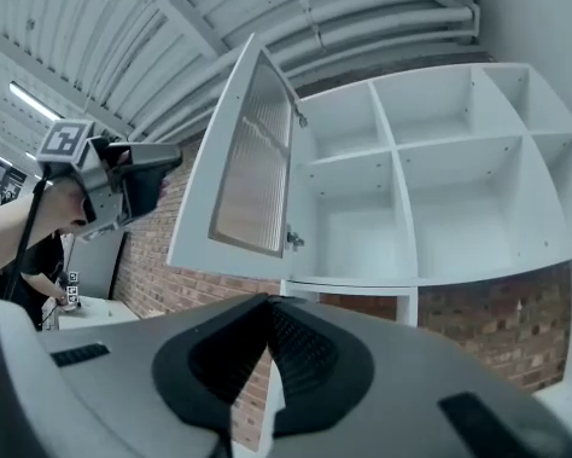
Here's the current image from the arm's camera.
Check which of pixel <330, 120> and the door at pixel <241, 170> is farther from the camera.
pixel <330, 120>
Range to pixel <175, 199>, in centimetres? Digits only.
136.1
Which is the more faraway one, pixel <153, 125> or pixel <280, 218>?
pixel <153, 125>
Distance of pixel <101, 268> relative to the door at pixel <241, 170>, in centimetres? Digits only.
221.2
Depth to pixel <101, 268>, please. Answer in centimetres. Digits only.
138.5
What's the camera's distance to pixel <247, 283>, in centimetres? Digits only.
85.8
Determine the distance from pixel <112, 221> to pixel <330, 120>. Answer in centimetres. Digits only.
79.5
